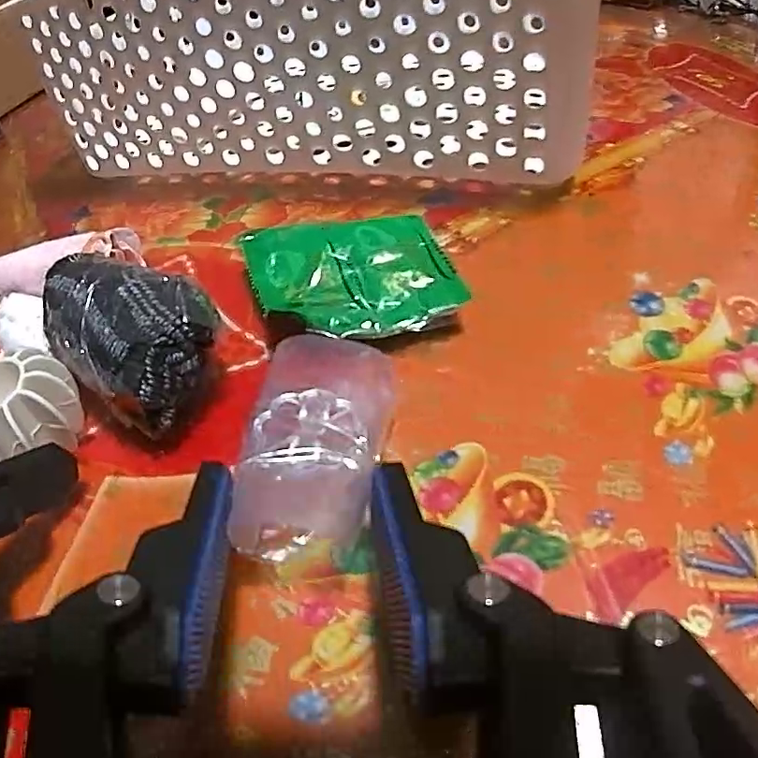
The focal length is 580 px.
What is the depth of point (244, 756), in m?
0.102
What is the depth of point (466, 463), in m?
0.149
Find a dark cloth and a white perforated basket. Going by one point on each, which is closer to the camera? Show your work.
Dark cloth: at (137, 330), depth ≈ 15.5 cm
White perforated basket: at (412, 38), depth ≈ 18.8 cm
Comparison: 15.5 < 18.8
Closer to the camera: dark cloth
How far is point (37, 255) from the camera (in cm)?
20.2
